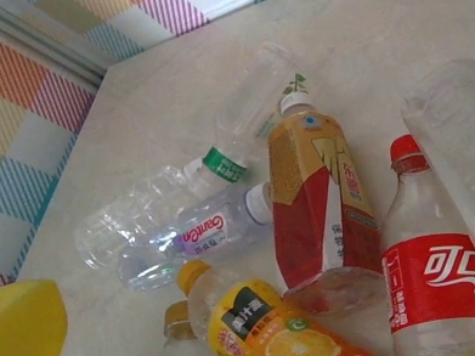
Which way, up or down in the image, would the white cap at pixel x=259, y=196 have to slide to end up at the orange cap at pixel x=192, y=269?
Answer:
down
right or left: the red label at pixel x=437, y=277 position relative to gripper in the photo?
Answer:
right
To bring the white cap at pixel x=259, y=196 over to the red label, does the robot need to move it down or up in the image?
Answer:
down
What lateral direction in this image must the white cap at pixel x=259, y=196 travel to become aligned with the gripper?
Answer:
right
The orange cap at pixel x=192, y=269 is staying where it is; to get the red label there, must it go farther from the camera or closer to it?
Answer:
farther
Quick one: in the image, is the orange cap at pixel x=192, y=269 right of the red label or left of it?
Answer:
left
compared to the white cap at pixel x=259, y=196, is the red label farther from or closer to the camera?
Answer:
closer
